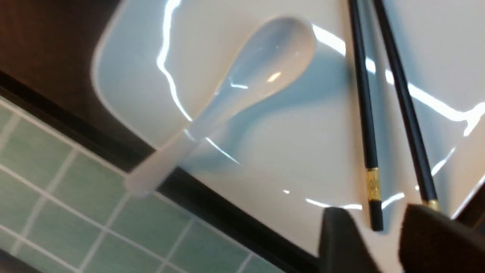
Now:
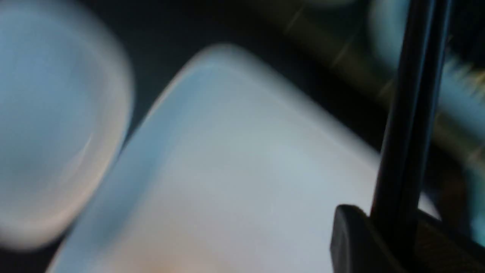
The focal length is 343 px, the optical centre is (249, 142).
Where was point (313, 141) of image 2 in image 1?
out of view
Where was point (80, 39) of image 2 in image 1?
out of view
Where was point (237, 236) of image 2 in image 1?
[328, 15]
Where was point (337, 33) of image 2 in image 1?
out of view
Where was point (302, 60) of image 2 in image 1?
out of view
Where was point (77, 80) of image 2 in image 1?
out of view
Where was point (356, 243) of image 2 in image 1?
on the gripper
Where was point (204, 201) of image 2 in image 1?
out of view
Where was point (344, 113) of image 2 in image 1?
out of view
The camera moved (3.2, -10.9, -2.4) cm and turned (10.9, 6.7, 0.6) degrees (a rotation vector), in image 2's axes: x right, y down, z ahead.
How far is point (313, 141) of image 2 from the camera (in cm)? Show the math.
Match in image 1: out of view, so can't triangulate
Depth ≈ 26.3 cm
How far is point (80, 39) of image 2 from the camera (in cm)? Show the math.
Match in image 1: out of view, so can't triangulate
Depth ≈ 26.2 cm
